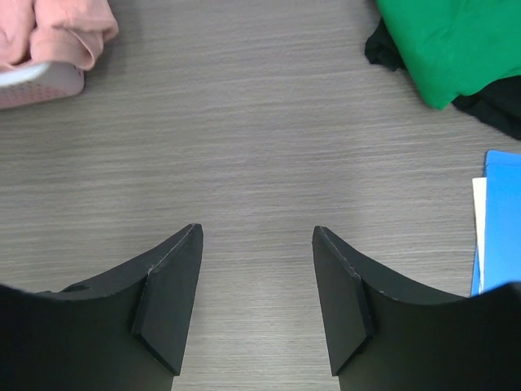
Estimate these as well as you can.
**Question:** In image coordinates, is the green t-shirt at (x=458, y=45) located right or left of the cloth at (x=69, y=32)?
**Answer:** Right.

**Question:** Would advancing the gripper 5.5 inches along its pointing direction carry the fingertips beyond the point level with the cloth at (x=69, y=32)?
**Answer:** No.

